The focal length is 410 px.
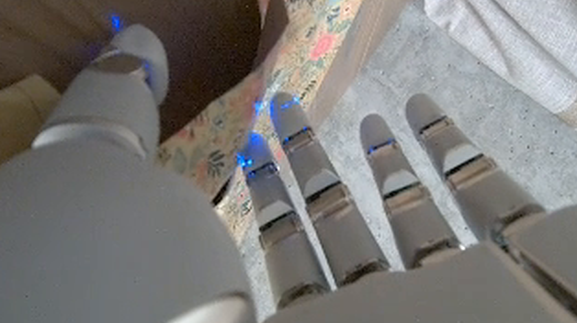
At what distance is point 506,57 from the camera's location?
0.717 m

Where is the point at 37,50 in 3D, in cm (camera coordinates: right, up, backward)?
(-6.3, 2.6, -10.9)

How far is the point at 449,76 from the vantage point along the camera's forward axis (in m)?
0.790

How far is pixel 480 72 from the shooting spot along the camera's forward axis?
78.3 centimetres

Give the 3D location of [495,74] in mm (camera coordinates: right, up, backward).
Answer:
(407, 157, -780)

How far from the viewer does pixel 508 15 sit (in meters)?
0.653

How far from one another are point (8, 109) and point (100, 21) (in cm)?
3.2

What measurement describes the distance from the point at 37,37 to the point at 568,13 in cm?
68.8

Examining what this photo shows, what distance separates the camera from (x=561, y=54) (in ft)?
2.101

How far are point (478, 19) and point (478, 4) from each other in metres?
0.035

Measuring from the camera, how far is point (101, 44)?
5.02 inches

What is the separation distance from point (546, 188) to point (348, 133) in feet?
1.294

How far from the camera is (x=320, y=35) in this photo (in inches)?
11.02

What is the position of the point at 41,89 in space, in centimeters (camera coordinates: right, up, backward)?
(-6.6, 1.8, -11.6)

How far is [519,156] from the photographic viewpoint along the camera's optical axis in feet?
2.510

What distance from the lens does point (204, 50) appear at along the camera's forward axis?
18.6cm
